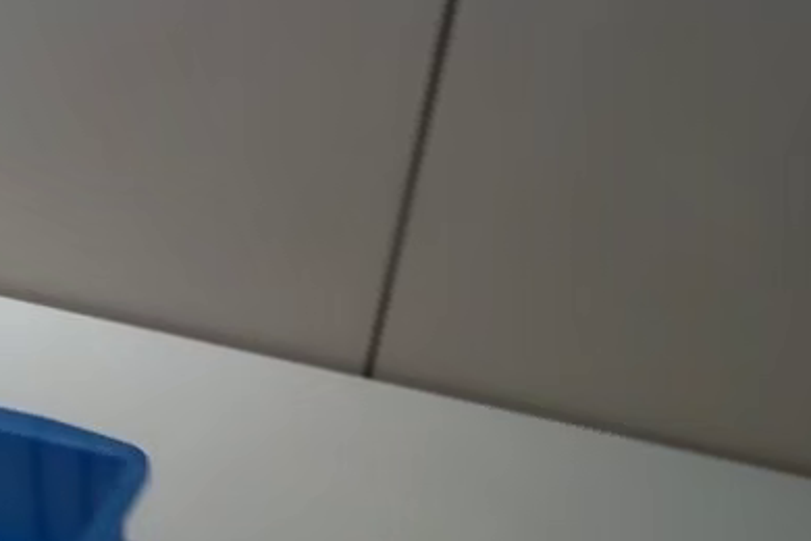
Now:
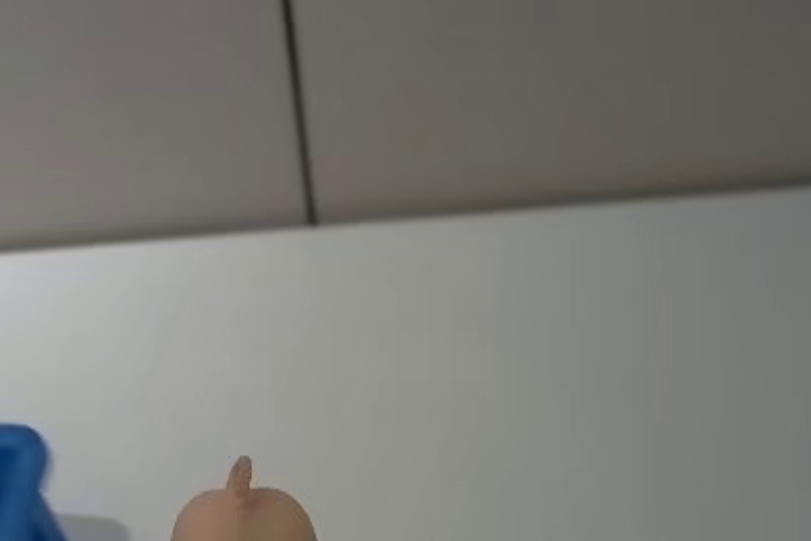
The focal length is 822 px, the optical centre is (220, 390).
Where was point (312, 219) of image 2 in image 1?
[368, 372]
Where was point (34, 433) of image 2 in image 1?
[143, 456]
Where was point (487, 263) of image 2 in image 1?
[504, 450]
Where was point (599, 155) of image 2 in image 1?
[612, 394]
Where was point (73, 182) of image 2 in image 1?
[188, 280]
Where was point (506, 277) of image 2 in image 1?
[517, 465]
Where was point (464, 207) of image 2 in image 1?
[494, 401]
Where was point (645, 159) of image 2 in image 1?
[647, 409]
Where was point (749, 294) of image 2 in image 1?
[706, 537]
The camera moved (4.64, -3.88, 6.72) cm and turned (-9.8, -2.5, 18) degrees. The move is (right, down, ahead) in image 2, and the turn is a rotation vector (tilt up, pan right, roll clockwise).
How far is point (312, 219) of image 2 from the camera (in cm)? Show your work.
Match in image 1: (368, 372)
Lens distortion: small
Corrected for the turn = (368, 372) rotated by (9.8, 2.5, -18) degrees = (373, 178)
Shift in x = 373 − 312 = 61 px
Pixels from centre = 373 − 220 = 153 px
Depth = (focal length × move right − pixels from centre × move ahead) / shift = (822 × 4.64 − 153 × 6.72) / 61 = (3814.08 − 1028.16) / 61 = 2785.92 / 61 = 45.7 cm
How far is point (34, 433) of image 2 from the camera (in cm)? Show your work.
Match in image 1: (143, 456)
Lens distortion: small
Corrected for the turn = (143, 456) rotated by (9.8, 2.5, -18) degrees = (181, 332)
Shift in x = 181 − 34 = 147 px
Pixels from centre = 181 − 220 = -39 px
Depth = (focal length × move right − pixels from centre × move ahead) / shift = (822 × 4.64 − (-39) × 6.72) / 147 = (3814.08 − (-262.08)) / 147 = 4076.16 / 147 = 27.7 cm
